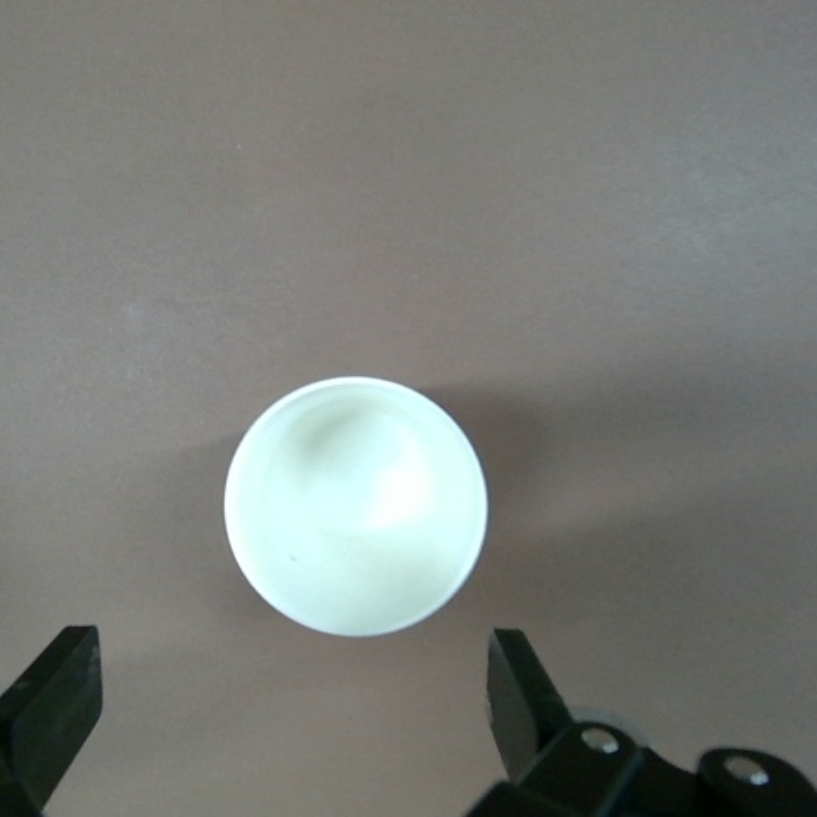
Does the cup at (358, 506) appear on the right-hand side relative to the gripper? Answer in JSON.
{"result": true}

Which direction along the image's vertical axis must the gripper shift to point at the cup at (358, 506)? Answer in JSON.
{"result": "up"}

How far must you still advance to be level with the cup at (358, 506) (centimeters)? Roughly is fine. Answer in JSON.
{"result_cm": 11}

